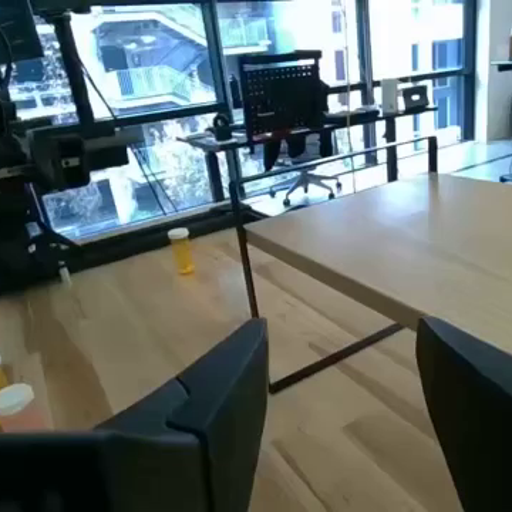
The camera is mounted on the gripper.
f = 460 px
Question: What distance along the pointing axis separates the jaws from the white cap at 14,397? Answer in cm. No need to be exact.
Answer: 16

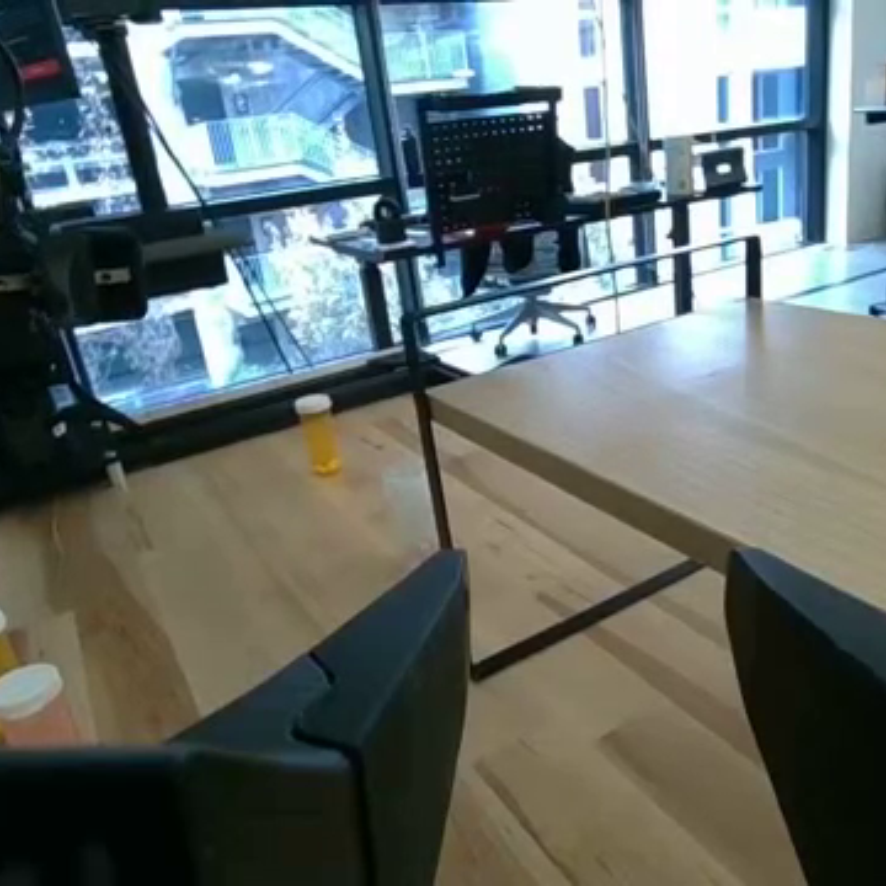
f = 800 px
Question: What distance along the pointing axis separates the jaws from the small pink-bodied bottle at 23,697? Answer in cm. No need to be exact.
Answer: 15

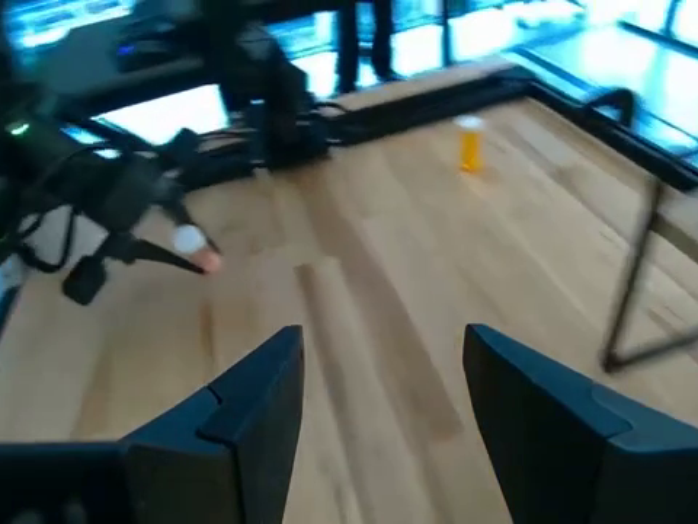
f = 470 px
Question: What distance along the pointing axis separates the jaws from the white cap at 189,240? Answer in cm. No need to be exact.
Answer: 32

